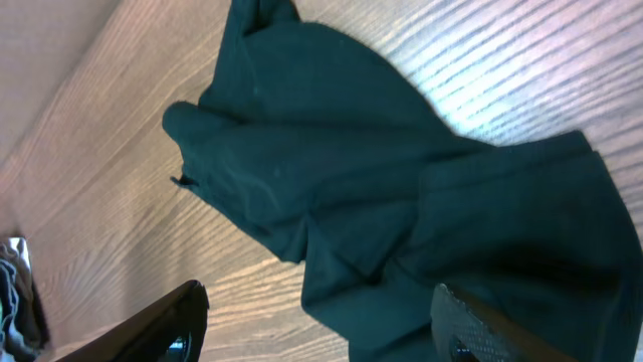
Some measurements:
camera depth of the garment seen at <409, 207>:
225 mm
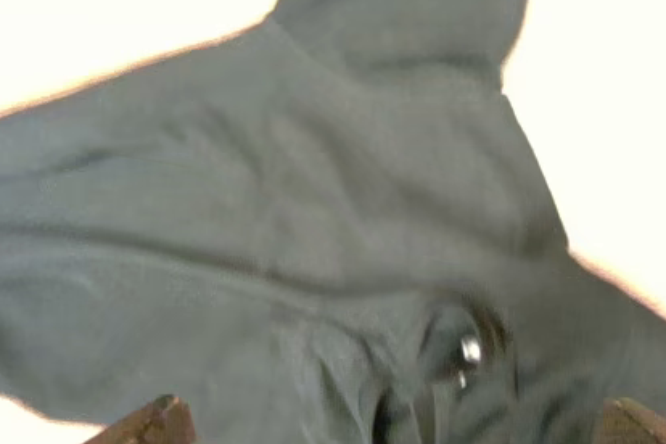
camera depth of the garment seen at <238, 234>:
356 mm
